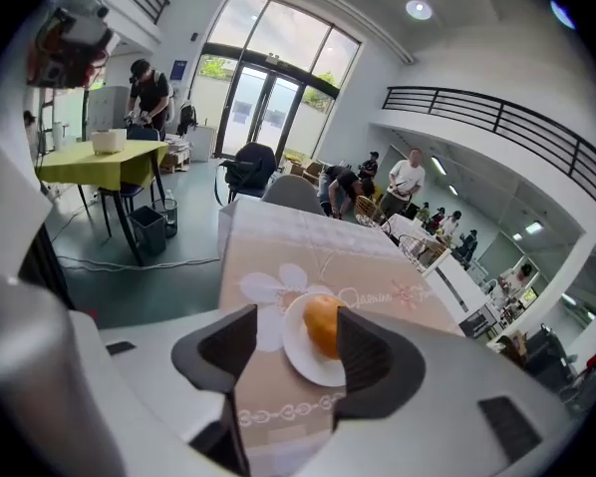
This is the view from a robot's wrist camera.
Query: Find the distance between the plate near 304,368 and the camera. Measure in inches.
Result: 6.4 inches
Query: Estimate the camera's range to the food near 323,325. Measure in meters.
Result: 0.175 meters
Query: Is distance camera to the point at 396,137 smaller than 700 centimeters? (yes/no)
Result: Yes
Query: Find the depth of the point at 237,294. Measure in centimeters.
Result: 22.5 centimeters
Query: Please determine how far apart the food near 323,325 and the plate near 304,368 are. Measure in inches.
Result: 2.6 inches
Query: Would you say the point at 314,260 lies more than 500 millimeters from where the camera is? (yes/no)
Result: No
